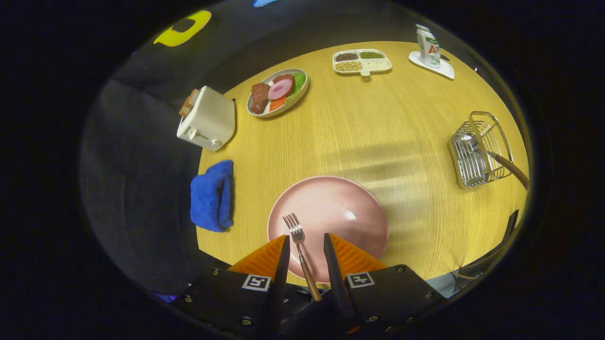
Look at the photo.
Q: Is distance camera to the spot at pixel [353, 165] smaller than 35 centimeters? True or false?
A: true
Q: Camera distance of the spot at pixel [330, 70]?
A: 32.8 centimeters
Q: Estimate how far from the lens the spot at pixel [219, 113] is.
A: 36.2 centimeters
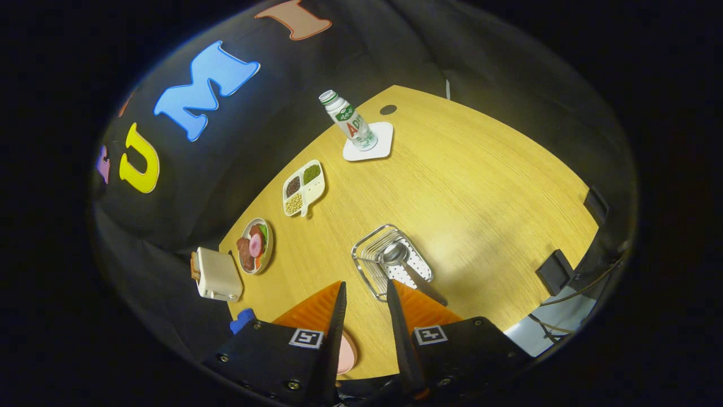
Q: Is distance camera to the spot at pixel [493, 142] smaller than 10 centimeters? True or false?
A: false
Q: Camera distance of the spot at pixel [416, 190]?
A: 34.5 centimeters
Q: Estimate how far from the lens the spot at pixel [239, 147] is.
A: 47.5 centimeters
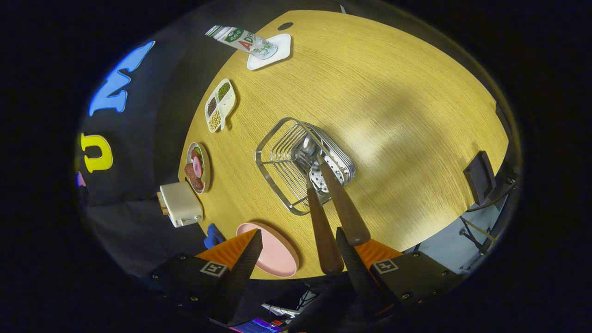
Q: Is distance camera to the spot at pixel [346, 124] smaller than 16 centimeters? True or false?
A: false
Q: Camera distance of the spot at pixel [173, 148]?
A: 57.0 centimeters
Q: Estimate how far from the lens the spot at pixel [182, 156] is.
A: 61.8 centimeters
